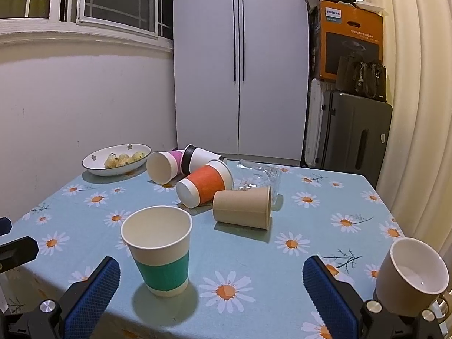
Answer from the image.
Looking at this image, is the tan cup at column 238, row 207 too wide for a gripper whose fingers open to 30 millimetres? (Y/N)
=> Y
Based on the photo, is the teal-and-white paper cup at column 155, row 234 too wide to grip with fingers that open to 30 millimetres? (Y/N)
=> Y
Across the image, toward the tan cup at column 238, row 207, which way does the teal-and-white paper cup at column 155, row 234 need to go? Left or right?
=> right
